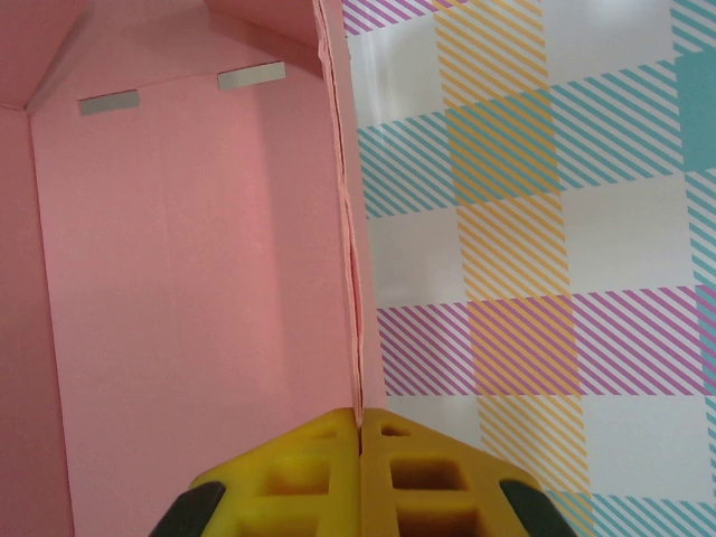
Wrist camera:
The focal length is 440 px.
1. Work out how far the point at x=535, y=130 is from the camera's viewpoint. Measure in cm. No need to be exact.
37cm
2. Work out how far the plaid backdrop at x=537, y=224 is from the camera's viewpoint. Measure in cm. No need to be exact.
37cm
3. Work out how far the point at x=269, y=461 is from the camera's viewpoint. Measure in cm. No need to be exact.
7cm
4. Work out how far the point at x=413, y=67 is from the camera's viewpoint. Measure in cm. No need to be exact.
40cm
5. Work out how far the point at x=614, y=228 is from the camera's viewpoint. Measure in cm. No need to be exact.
35cm
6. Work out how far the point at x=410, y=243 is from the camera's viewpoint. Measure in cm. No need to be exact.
41cm
